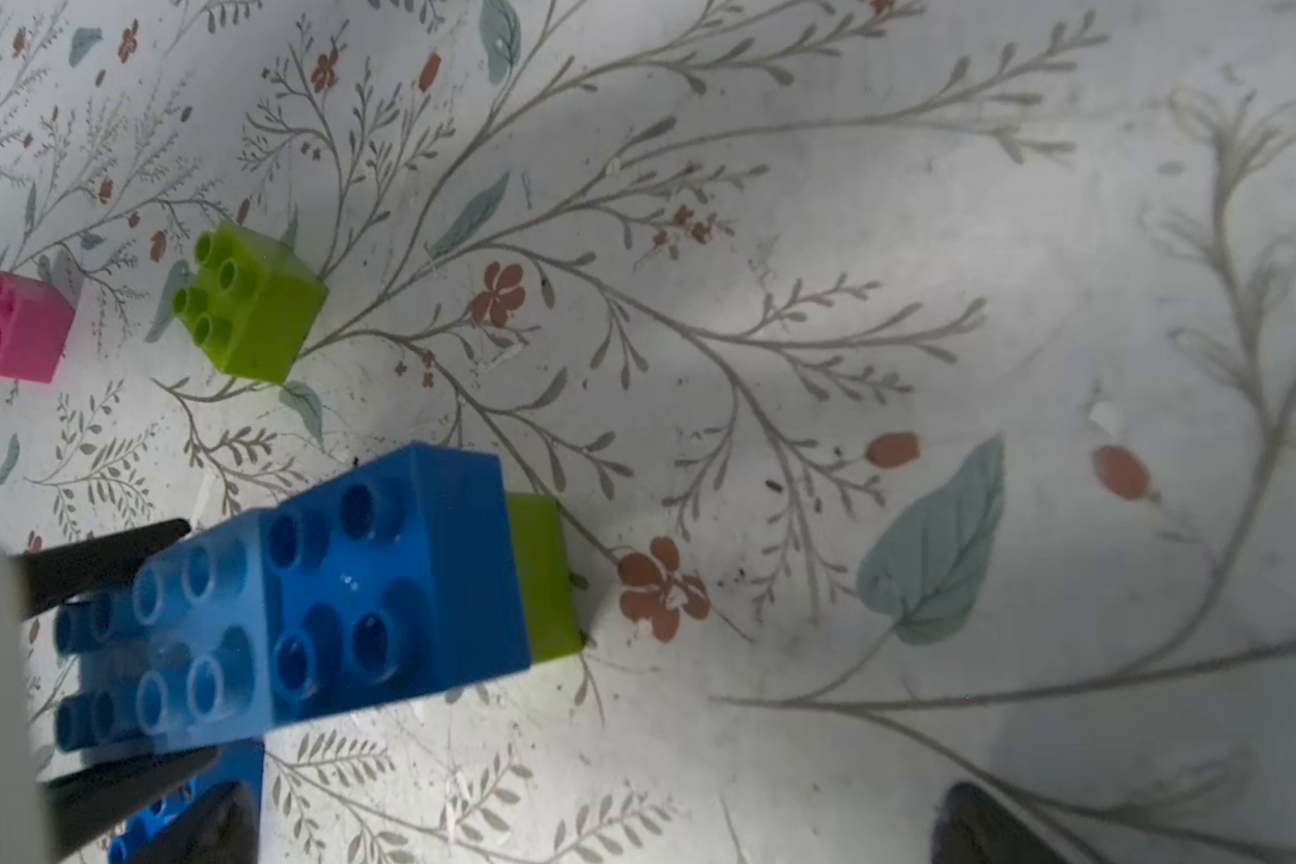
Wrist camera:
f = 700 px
How wide must the gripper open to fit around the small blue brick at (345,601)? Measure in centimeters. Round it.
3
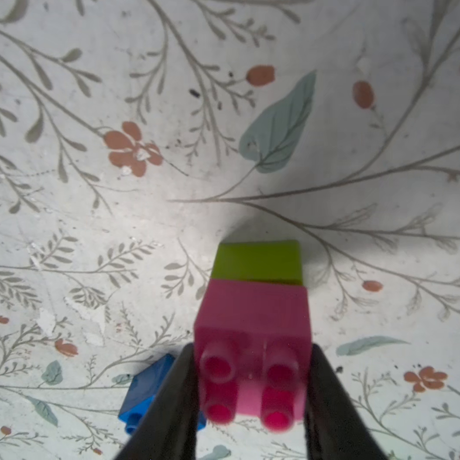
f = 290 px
How wide must the gripper open to fit around the pink square plastic brick at (251,322)? Measure in centimeters. Round it.
3
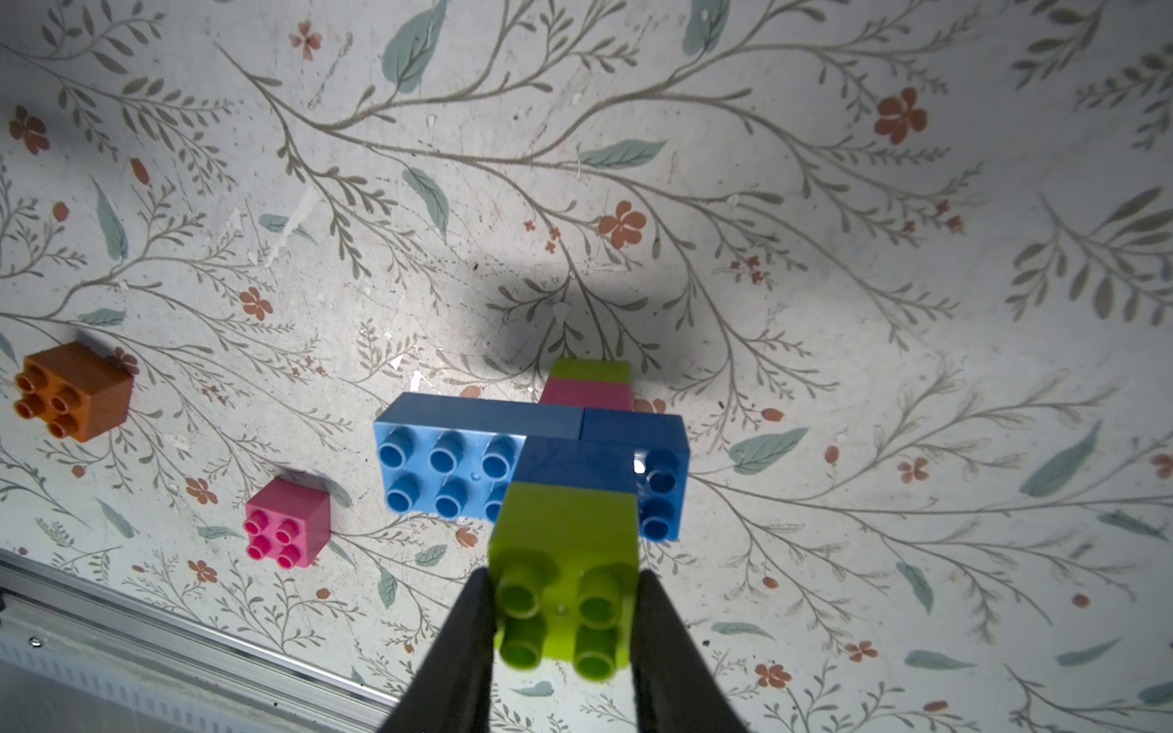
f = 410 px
How wide must the gripper open to fit around the lime green square studded brick at (564,545)? Measure in centimeters. Round it.
3
